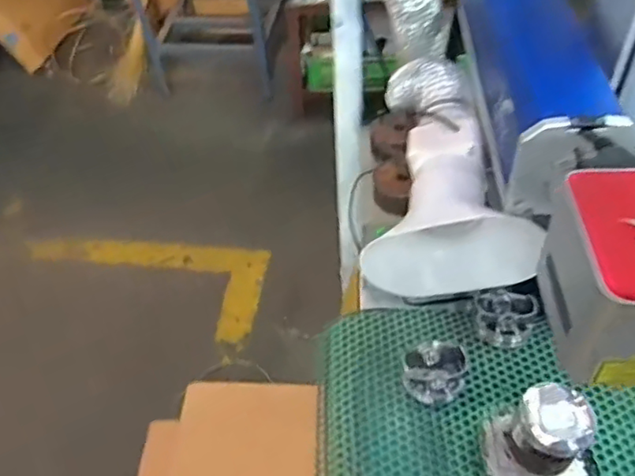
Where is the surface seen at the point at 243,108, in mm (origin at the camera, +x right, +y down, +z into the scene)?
(-335, -584, 2586)

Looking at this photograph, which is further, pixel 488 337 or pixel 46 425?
pixel 46 425

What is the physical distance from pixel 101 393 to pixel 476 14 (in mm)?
1636

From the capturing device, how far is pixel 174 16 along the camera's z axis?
2.64 meters

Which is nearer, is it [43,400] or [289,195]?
[43,400]

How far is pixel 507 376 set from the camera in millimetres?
721

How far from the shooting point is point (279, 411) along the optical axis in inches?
56.46

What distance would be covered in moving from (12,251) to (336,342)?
1592 mm

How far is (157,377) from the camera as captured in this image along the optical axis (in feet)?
6.21

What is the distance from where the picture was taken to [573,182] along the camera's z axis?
419 millimetres

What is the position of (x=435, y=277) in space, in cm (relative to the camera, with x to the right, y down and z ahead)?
(13.6, 4.6, 67.1)

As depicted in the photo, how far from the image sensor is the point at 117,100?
93.93 inches

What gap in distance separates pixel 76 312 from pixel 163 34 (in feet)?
4.47

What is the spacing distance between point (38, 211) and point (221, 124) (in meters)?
0.86

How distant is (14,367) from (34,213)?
0.61m

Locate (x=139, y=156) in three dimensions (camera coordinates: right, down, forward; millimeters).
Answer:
(-780, -357, 2493)

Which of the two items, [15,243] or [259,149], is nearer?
[15,243]

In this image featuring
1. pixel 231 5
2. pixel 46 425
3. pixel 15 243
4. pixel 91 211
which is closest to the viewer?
pixel 46 425

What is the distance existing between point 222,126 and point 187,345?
110.1cm

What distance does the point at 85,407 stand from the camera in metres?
1.84

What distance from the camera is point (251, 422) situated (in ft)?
4.74

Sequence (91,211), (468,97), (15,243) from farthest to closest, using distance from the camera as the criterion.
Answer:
(91,211), (15,243), (468,97)

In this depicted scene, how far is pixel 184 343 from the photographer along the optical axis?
192.2cm
